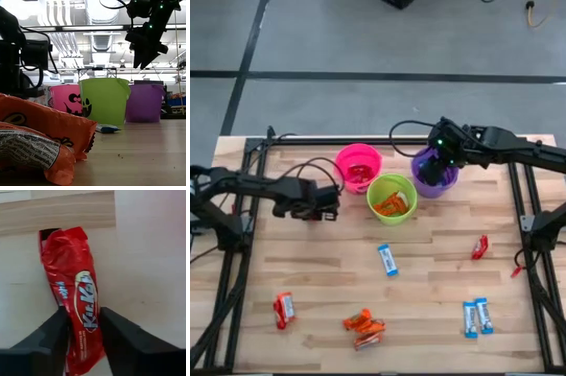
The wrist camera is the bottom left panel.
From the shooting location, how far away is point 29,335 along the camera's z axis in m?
0.064

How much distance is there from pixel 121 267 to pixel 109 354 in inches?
2.17

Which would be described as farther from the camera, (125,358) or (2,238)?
(2,238)

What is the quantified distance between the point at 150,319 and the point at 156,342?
2.27 inches

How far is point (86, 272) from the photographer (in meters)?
0.094

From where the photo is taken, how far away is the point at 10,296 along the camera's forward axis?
0.111 metres

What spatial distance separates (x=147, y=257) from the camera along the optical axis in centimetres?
11.6

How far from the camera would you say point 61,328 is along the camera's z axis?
7.4 centimetres

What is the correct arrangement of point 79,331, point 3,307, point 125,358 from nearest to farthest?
point 125,358 → point 79,331 → point 3,307

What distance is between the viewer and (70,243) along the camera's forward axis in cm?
9.3

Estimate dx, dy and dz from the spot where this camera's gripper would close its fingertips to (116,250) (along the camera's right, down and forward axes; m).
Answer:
(0.021, -0.041, 0.004)

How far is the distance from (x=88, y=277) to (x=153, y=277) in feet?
0.160

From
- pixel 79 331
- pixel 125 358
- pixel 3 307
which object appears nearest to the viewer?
pixel 125 358

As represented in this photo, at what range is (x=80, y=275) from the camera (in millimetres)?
93

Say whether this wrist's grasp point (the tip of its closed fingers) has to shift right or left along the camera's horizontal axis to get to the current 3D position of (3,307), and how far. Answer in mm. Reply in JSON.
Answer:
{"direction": "left", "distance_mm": 58}

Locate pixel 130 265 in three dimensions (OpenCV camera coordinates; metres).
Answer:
(0.025, -0.011, 0.116)

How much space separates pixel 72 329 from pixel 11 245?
0.068 m

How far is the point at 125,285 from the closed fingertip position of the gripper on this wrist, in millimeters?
34

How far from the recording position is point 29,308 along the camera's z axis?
0.370 ft

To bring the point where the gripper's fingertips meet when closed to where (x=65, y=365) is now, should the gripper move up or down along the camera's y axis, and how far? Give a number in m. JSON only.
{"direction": "down", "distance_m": 0.026}

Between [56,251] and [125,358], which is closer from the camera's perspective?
[125,358]

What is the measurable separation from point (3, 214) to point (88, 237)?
0.058 m

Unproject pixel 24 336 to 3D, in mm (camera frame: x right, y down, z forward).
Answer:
(-49, 39, 115)

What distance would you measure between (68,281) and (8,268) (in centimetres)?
4.8

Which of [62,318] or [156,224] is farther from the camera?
[156,224]

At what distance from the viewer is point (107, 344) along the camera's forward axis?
3.56 inches

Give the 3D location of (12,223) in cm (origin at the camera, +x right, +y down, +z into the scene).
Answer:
(-5.4, -4.0, 10.5)
